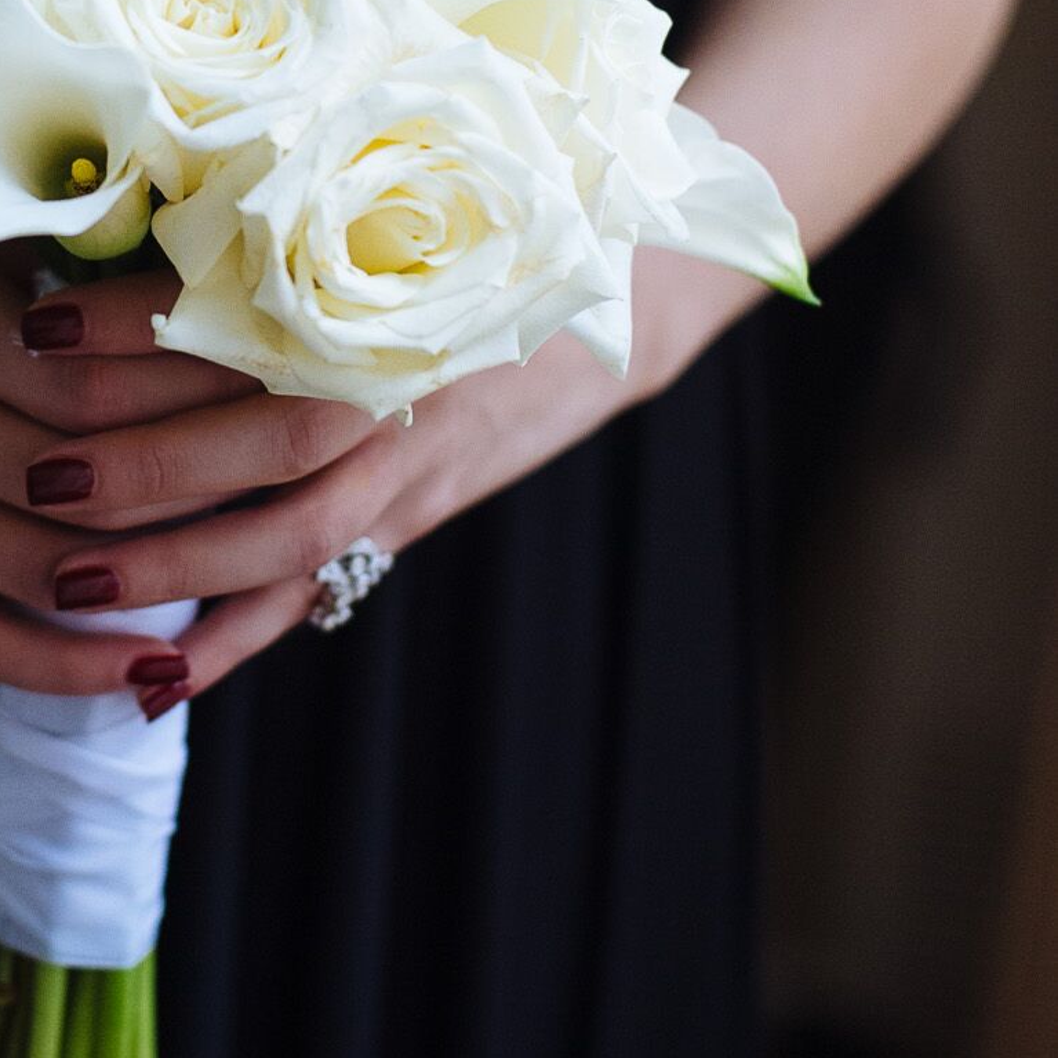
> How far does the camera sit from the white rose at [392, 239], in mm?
Estimated at 591mm.
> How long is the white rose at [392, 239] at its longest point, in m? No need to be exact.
It's about 0.08m long.
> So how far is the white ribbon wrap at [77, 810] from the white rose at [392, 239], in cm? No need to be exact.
Straight line: 19cm.
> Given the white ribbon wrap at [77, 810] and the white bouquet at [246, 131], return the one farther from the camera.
Looks like the white ribbon wrap.
